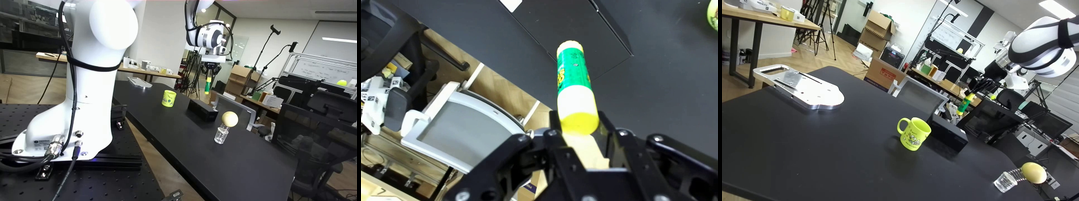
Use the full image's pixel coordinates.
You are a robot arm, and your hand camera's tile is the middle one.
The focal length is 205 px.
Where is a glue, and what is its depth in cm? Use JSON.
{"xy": [574, 72], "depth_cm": 18.3}
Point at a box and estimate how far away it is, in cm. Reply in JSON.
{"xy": [580, 33], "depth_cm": 30.5}
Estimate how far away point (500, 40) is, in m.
0.425
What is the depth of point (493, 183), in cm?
8.6
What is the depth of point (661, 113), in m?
0.460
